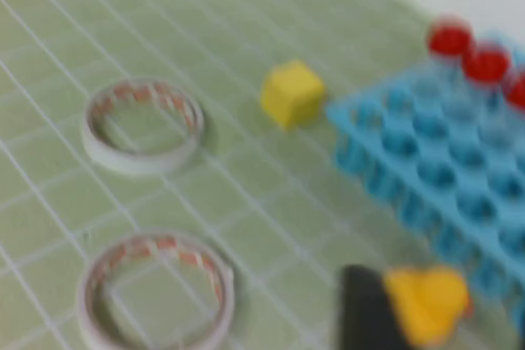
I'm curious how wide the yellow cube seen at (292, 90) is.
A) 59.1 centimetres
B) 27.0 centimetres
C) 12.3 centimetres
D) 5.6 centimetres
D
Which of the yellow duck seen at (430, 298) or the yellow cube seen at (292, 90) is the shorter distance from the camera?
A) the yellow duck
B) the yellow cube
A
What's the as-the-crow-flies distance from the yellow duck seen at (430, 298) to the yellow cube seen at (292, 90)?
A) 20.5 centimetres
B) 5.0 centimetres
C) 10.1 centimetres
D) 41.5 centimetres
A
